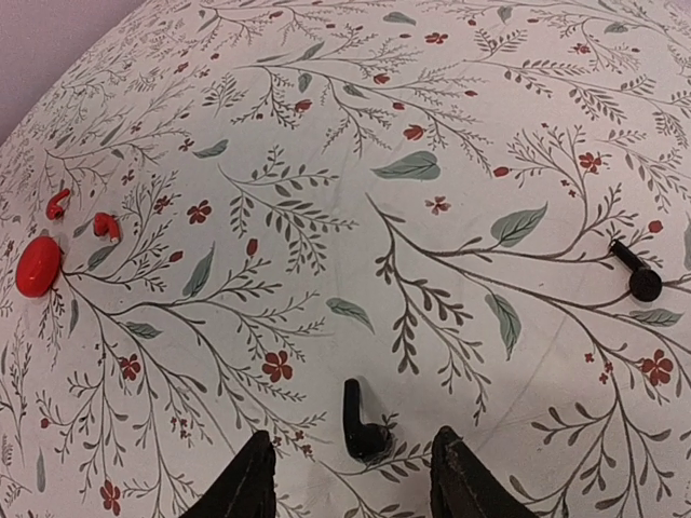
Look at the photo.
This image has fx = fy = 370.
Input: Tell me how far into the scene the black earbud @ [364, 428] sits, measured from the camera. Give it in centimetres. Use a full sentence. Write 'None' for anything that's not in the picture.
Output: In camera coordinates, the black earbud @ [364, 428] has a depth of 12 cm.
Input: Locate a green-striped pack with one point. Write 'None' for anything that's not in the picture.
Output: None
